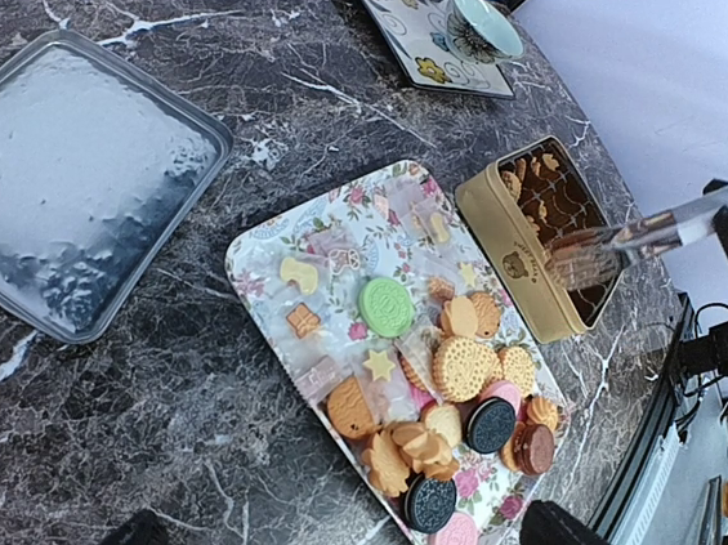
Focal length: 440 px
Q1. To reach the square flower-patterned plate @ (494, 494) from the image centre, should the gripper move away from or towards the image's left edge?
A. towards B. away from
A1. B

Q2. Someone facing the camera is told to glance toward the gold tin @ (557, 202). With 12 o'clock straight ahead, should they glance nearer 3 o'clock or 9 o'clock?
A. 9 o'clock B. 3 o'clock
A2. A

Q3. With pixel x growing to the right, is the tan round cookie @ (517, 361)'s x-coordinate smaller or larger than the gripper's in the camera image?
A. smaller B. larger
A3. B

